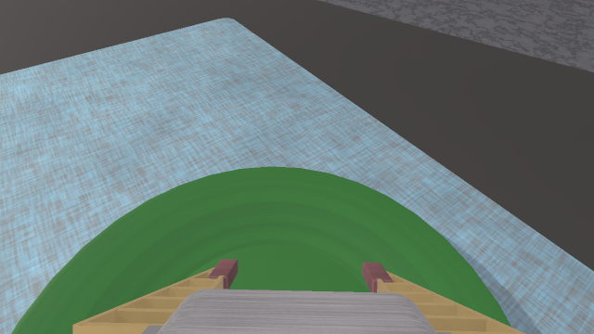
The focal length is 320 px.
1. Is the point at (323, 110) on the gripper's line, within 5 centimetres? (Y/N)
N
2. My fingers vs the point at (417, 87): how far apart, left to right?
Right by 12.9 centimetres
3. In image terms, is the point at (548, 204) left of the end effector? (Y/N)
N
4. What's the remaining forward stroke to the point at (323, 110)?
16.1 centimetres
5. Tool tip moves 10 centimetres along its heading. Still short of the point at (417, 87) afterwards? (Y/N)
Y
